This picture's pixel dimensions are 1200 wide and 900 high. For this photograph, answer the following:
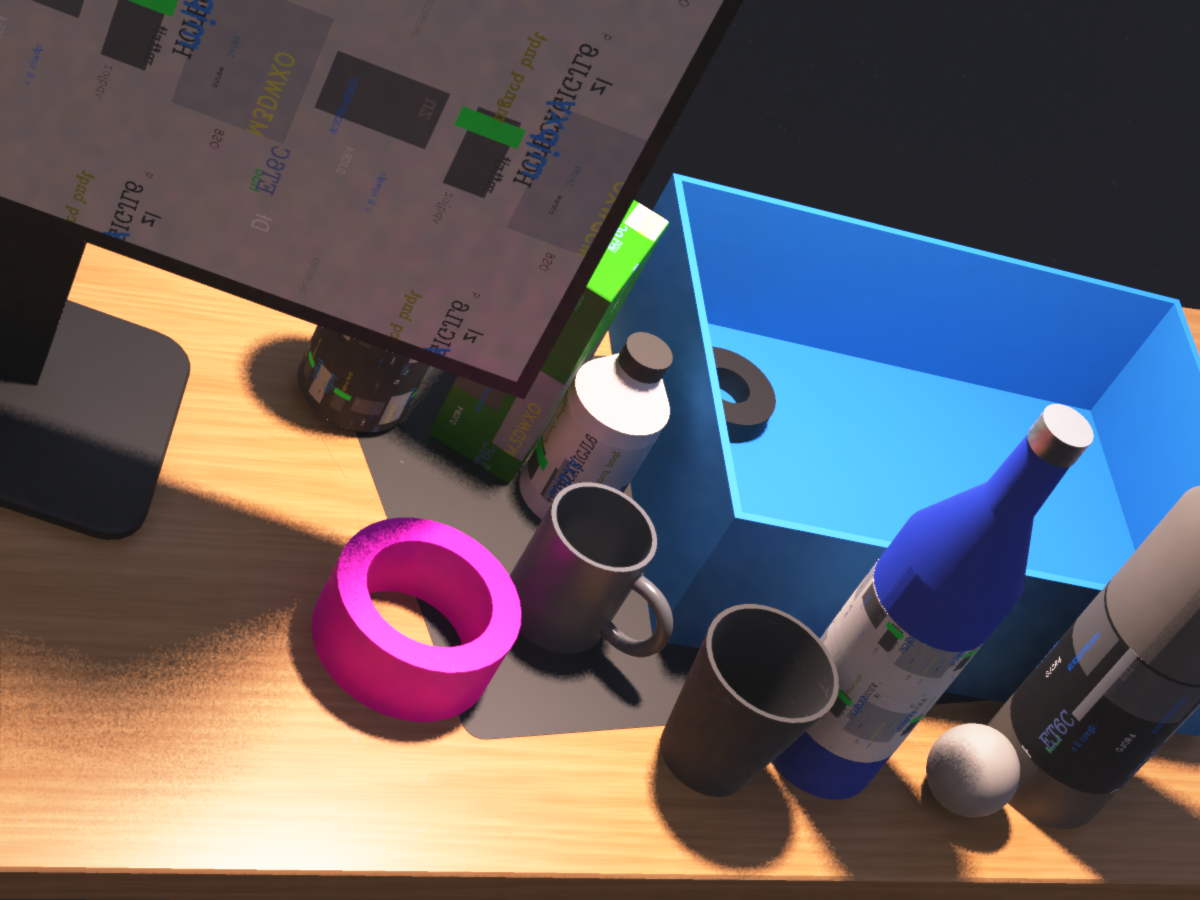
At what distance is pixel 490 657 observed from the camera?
1367 millimetres

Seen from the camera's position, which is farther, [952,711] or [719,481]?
[952,711]

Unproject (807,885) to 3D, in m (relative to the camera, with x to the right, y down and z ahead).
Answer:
(0.121, 0.254, 1.422)

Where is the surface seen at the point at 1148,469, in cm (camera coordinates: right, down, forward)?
(39.1, 1.4, 173.7)

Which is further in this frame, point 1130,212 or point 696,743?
point 1130,212

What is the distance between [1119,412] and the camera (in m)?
1.787

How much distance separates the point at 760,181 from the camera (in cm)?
329.4

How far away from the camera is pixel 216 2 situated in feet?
3.982

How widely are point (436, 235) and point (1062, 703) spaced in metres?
0.482

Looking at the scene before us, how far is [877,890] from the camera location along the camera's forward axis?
56.99 inches

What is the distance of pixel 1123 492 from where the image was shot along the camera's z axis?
1.762 m

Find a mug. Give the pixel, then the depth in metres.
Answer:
(584, 588), 1.414 metres

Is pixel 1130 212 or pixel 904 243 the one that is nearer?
pixel 904 243

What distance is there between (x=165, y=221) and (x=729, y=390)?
48.7cm

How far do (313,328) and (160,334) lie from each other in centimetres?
11.1

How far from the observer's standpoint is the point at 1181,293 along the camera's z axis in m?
3.520

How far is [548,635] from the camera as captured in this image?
144.5cm

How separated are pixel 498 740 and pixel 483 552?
4.32 inches
